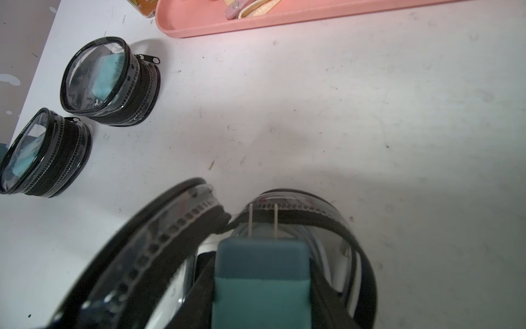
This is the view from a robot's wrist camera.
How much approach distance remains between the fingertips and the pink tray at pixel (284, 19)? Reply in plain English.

Along the gripper's pointing direction, the pink tray at pixel (284, 19) lies ahead of the fingertips by 114 mm.

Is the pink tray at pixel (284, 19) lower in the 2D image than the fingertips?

No.

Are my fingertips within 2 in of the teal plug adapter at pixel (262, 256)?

Yes

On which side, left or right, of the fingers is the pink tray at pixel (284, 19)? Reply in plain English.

Aligning the TCP with the pink tray at pixel (284, 19) requires a shift to the right.

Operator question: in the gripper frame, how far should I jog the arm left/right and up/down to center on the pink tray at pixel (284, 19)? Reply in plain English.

To line the gripper up with the pink tray at pixel (284, 19) in its own frame, it should move 17 mm to the right and 117 mm up.

